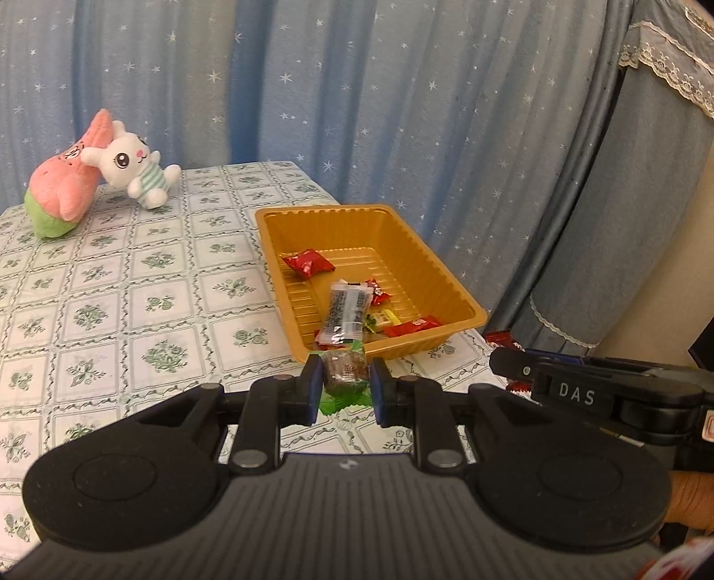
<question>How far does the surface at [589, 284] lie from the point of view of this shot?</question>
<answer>The surface at [589, 284] has a depth from the camera of 91.9 cm.</answer>
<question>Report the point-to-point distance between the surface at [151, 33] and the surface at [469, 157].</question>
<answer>The real-world distance between the surface at [151, 33] and the surface at [469, 157] is approximately 101.3 cm.</answer>
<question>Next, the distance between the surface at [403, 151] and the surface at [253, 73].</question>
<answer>Going straight from the surface at [403, 151] to the surface at [253, 73] covers 46.2 cm.</answer>
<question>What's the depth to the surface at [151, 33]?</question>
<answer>The range from the camera to the surface at [151, 33] is 52.7 cm.</answer>
